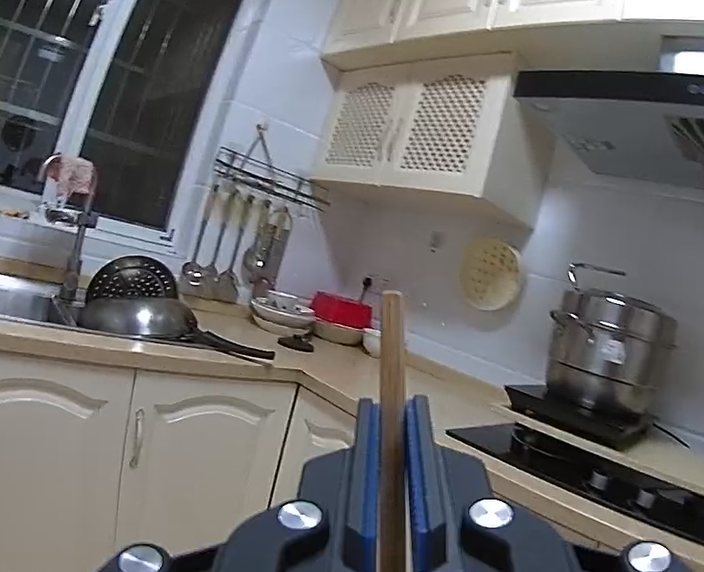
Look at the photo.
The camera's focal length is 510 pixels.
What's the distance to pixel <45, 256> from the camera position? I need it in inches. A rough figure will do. I'd say 51 in.
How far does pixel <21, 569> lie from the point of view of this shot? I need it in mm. 844 mm, roughly.
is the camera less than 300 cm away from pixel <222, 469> yep
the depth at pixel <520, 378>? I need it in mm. 1451 mm or so.
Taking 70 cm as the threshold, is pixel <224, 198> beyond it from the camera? yep
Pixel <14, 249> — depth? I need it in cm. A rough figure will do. Somewhere near 124 cm.
